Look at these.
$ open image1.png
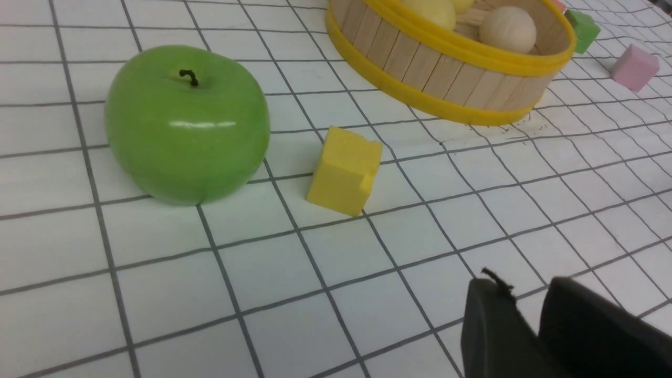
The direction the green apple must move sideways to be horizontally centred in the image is right.
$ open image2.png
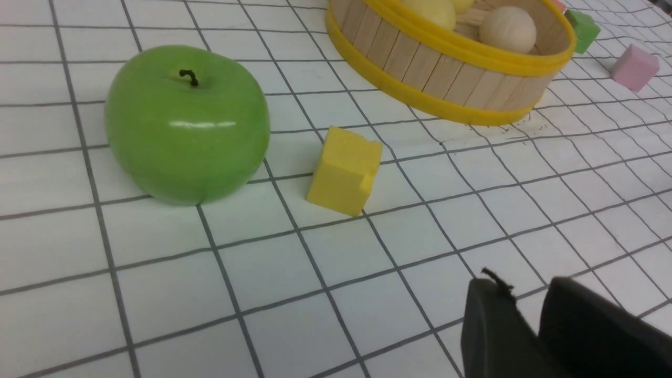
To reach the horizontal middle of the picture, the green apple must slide right.
